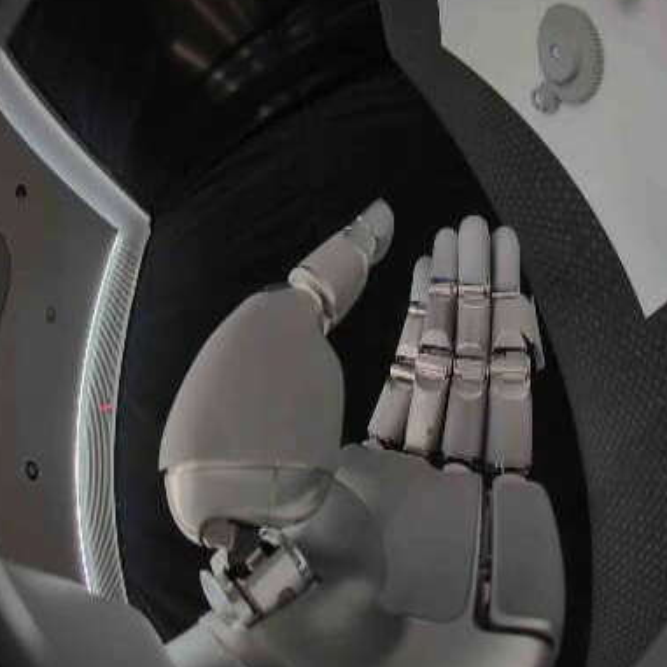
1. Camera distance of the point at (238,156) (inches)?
Looks like 46.8 inches.
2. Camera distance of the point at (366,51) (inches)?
Looks like 33.5 inches.
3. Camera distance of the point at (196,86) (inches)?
Looks like 33.8 inches.
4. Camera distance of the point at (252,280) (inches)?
Looks like 35.4 inches.
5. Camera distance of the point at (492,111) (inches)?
Looks like 7.0 inches.
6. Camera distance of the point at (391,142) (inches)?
Looks like 31.5 inches.
